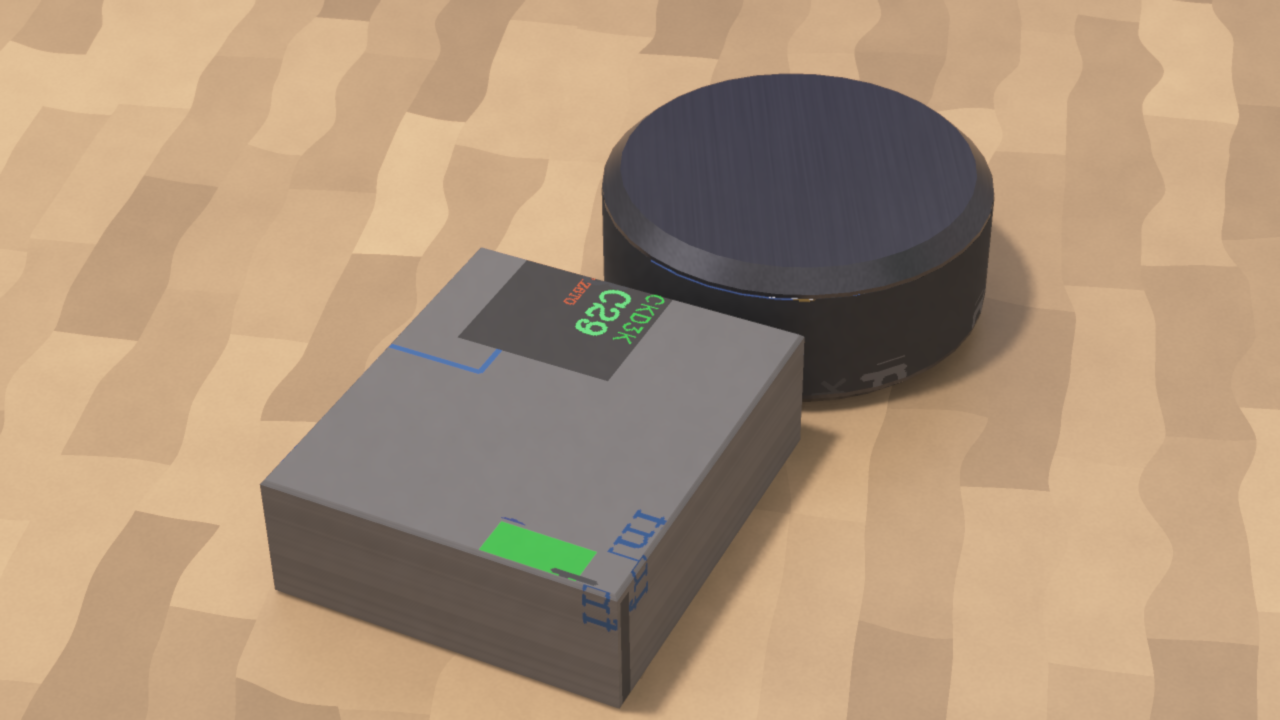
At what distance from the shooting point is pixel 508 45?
2.036 ft

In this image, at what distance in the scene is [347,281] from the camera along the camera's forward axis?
1.761ft

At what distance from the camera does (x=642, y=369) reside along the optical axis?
463mm

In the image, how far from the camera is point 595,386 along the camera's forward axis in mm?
459

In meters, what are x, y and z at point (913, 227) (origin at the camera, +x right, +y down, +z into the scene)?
(0.057, -0.028, 0.490)

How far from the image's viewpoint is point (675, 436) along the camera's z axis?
0.447 meters

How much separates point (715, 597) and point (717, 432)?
0.106ft

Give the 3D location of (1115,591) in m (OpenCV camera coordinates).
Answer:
(0.091, 0.045, 0.453)

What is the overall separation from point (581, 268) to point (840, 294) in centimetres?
8.2

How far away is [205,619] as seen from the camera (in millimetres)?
449

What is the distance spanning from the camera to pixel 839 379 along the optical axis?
0.492 metres

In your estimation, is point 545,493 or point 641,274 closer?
point 545,493

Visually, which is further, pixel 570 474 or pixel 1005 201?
pixel 1005 201

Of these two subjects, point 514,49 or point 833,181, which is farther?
point 514,49

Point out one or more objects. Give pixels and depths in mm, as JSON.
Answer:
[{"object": "box", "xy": [538, 472], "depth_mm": 439}]

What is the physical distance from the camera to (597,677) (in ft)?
1.398

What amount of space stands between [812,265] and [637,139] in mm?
60

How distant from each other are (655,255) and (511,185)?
0.289 feet
